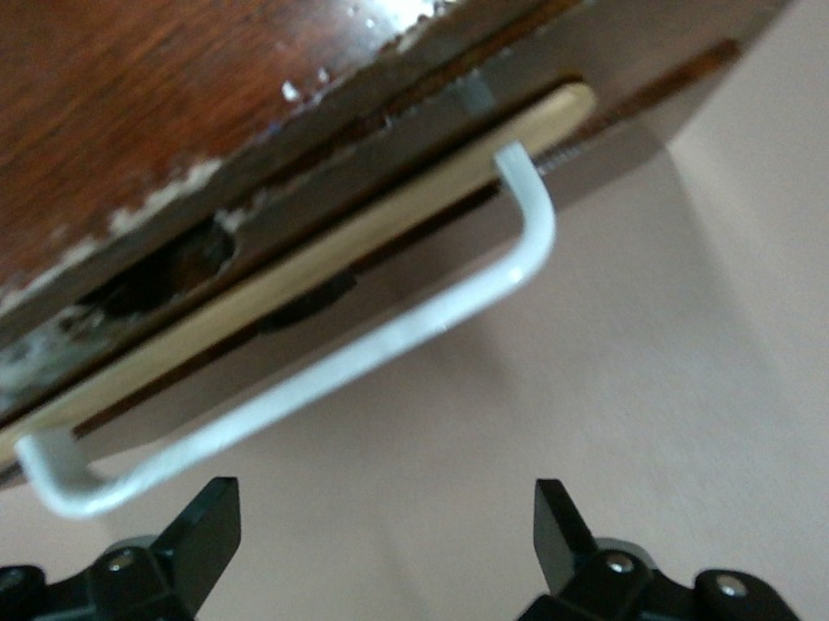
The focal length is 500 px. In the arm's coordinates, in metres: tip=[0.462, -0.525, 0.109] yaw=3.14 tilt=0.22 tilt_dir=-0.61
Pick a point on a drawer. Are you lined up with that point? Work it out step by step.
Drawer: pixel (325, 277)
Where the gripper would land: (439, 432)
Offset right in the image ≈ -0.013 m
Offset up in the image ≈ 0.074 m
Image right, in the arm's axes = (cos(yaw), sin(yaw)) = (cos(3.14), sin(3.14)) = (-1.000, 0.002)
Image up, in the arm's axes = (-sin(yaw), cos(yaw)) = (-0.002, -1.000)
Move = offset right × image right + offset up × image up = -0.013 × (-1.000, 0.002) + 0.074 × (-0.002, -1.000) = (0.013, -0.074) m
Goal = tip + move = (0.462, -0.525) + (0.013, -0.074) = (0.475, -0.599) m
Distance to move = √(0.013² + (-0.074)²) = 0.075 m
Lined up (within 0.02 m)? 0.075 ≥ 0.02, so no
